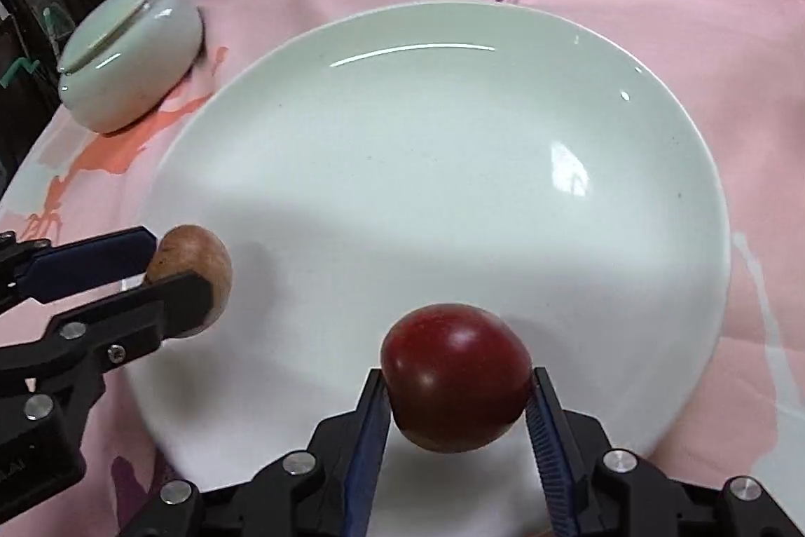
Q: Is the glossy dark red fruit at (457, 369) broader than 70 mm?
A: no
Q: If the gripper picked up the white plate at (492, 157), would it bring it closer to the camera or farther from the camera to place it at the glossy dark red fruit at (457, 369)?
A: closer
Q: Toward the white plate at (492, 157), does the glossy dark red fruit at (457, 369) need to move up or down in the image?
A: up
